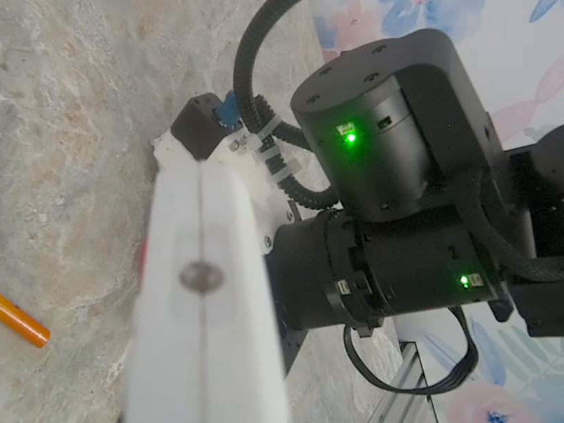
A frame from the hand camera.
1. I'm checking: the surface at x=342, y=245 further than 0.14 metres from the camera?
Yep
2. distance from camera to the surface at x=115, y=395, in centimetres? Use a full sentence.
From the viewpoint of this photo, the surface at x=115, y=395 is 29.8 centimetres away.
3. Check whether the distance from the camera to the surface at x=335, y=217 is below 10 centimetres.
Nope
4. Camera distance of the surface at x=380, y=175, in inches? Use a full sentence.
The z-distance from the camera to the surface at x=380, y=175 is 8.4 inches.
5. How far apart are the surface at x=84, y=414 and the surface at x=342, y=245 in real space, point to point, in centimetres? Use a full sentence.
The surface at x=84, y=414 and the surface at x=342, y=245 are 17.5 centimetres apart.
